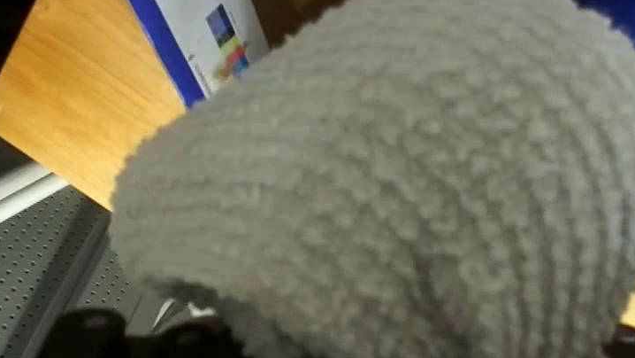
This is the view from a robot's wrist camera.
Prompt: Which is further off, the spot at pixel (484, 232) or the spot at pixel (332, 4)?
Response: spot at pixel (332, 4)

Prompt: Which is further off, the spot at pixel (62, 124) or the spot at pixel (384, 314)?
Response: spot at pixel (62, 124)

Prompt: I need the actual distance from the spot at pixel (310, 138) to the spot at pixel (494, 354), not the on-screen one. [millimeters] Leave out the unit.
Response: 45

